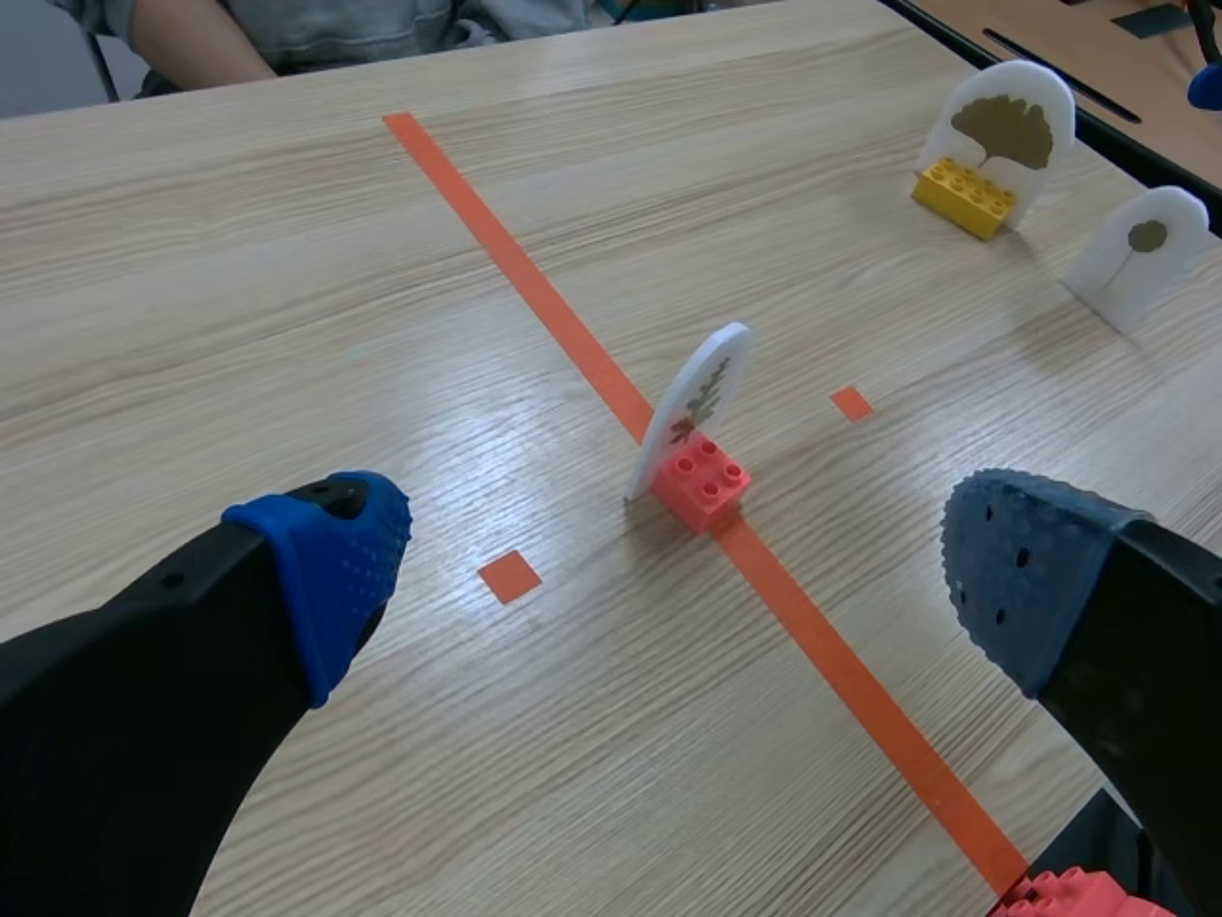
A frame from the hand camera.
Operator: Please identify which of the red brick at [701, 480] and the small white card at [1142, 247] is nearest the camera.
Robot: The red brick is closer.
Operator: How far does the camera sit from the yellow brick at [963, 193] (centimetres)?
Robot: It's 52.8 cm away.
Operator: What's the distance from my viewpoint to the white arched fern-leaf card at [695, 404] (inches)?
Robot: Looks like 12.4 in.
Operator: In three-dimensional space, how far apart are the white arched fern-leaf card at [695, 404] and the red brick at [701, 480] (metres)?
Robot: Best guess: 0.043 m.
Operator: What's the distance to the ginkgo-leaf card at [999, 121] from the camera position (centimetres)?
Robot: That's 51.3 cm.
